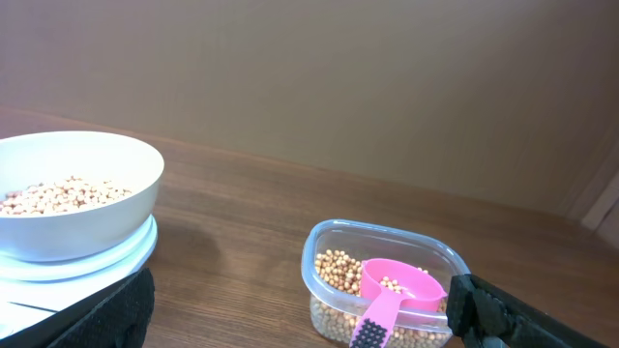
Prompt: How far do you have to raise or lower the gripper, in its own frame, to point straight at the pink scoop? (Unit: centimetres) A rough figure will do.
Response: 11 cm down.

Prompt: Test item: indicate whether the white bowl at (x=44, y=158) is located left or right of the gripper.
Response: Left.

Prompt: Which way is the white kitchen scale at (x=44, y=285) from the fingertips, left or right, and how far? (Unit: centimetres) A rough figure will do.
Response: 22 cm to the left.

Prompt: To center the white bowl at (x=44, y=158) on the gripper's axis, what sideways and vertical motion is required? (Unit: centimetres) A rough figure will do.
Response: 29 cm to the left; 5 cm down.

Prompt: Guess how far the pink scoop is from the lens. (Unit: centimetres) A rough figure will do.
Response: 22 cm.

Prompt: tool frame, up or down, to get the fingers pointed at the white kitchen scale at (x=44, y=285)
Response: Down.

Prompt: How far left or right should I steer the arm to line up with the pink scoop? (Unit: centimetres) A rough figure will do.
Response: 5 cm to the right.

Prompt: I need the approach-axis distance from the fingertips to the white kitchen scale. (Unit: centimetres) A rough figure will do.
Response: 13 cm.

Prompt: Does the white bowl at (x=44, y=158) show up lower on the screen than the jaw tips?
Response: No.

